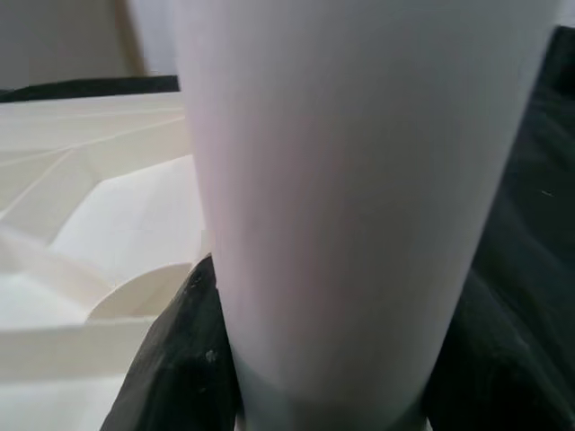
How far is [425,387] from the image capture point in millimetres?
62

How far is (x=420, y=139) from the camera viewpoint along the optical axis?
0.05 metres

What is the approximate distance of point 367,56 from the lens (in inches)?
1.76

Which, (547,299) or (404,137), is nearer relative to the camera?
(404,137)

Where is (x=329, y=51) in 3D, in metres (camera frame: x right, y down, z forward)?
(0.005, -0.020, 0.045)

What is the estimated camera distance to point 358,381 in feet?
0.18

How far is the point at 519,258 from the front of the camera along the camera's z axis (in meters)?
0.24

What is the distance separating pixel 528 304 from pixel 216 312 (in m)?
0.21

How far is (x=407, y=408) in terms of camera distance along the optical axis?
6.1 cm

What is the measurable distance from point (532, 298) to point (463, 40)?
8.43 inches

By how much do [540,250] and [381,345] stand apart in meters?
0.24

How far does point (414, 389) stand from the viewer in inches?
2.37

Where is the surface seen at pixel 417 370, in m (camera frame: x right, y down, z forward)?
(0.021, 0.025, 0.058)

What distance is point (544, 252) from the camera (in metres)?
0.24

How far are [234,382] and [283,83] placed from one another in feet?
0.16

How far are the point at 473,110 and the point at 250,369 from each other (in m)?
0.05

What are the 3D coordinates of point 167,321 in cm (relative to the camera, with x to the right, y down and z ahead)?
(-2.1, 1.9, 6.3)

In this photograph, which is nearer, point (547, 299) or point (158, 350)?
point (158, 350)

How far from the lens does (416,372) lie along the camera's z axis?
58 millimetres

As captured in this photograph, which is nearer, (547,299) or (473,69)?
(473,69)
